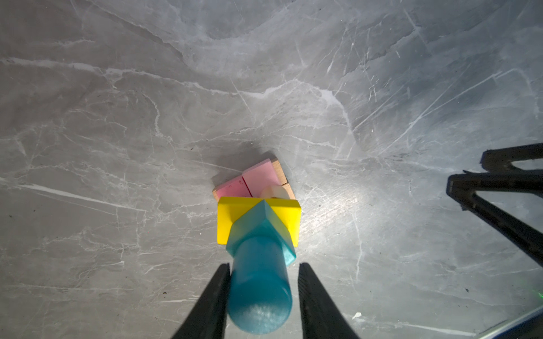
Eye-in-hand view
**Question:** Give the 3D distance separating the spot at pixel x=231, y=49 and the spot at pixel x=388, y=162. Tell me briefly.
**Answer:** Estimated: 19.9 cm.

**Question:** From the camera, how far is the spot at pixel x=286, y=122? Tell me briefly.
**Answer:** Around 19.8 cm.

**Question:** Say whether the spot at pixel x=388, y=162 sits closer to the lens than the spot at pixel x=159, y=326 does.
**Answer:** Yes.

**Question:** Give me the range from the camera to the spot at pixel x=440, y=29. Answer in a sentence.
**Answer:** The spot at pixel x=440, y=29 sits about 18.4 cm away.

**Question:** What is the true 3D distance from the spot at pixel x=267, y=173 to the spot at pixel x=440, y=29? Answer in a sentence.
**Answer:** That's roughly 21.3 cm.

**Question:** i need the depth for the spot at pixel x=231, y=49
Answer in a sentence.
**Answer:** It's about 18.4 cm away.

**Question:** Could you estimate how far the spot at pixel x=457, y=117 is from the camera? Tell me briefly.
**Answer:** Approximately 20.1 cm.

